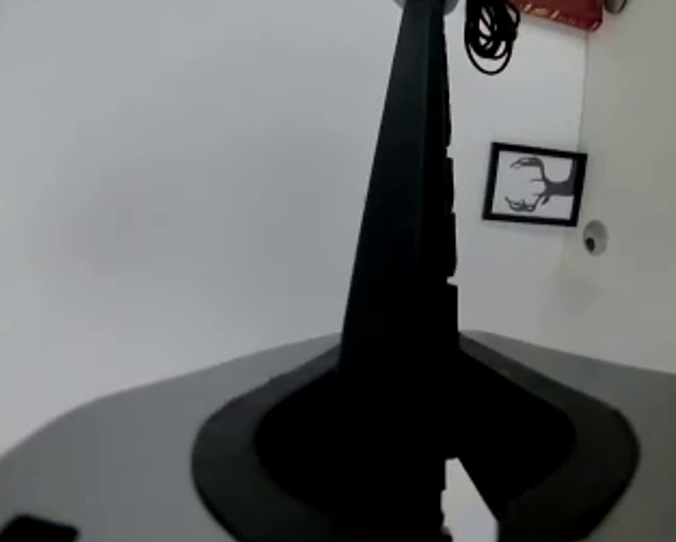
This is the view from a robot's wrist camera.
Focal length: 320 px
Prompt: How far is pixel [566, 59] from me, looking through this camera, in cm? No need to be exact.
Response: 44 cm

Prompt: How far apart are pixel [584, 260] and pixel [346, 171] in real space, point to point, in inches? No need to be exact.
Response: 20 in

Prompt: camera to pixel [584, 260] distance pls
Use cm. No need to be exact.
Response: 54 cm

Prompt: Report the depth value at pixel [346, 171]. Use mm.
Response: 557 mm

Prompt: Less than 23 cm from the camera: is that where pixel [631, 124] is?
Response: No

